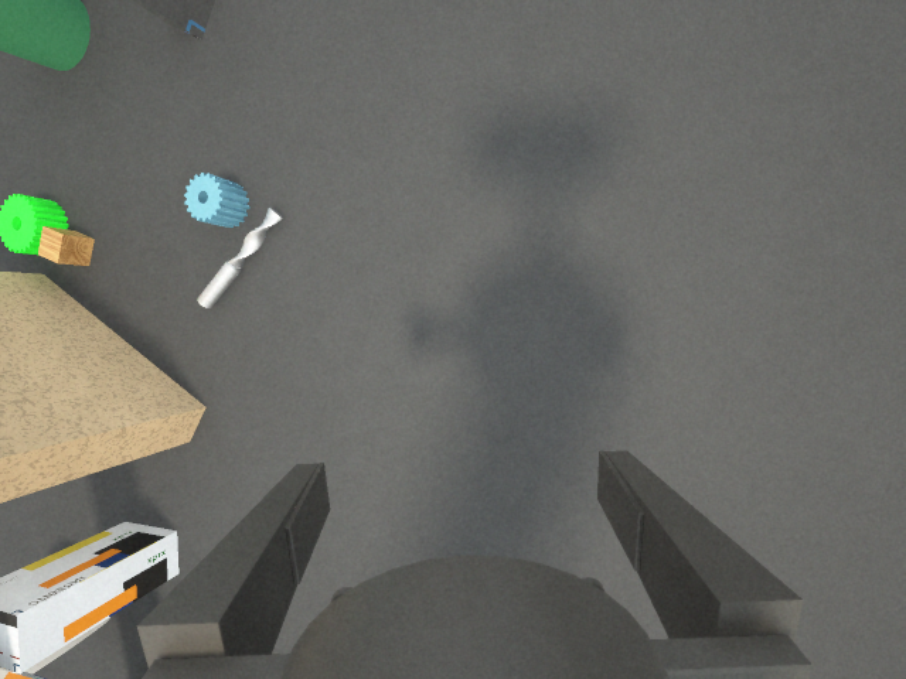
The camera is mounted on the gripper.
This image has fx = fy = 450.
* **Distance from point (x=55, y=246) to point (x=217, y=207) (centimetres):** 14 cm
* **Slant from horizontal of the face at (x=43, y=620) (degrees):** 90 deg
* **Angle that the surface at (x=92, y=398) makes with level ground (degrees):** 90 deg
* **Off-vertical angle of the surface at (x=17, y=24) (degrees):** 6 deg
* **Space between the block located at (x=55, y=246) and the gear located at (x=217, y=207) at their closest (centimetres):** 11 cm
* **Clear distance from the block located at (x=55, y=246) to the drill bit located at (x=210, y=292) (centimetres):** 11 cm
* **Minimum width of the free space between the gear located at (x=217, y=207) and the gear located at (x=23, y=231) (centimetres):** 13 cm
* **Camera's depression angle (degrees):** 72 deg
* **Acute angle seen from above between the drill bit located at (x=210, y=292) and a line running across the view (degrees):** 44 deg
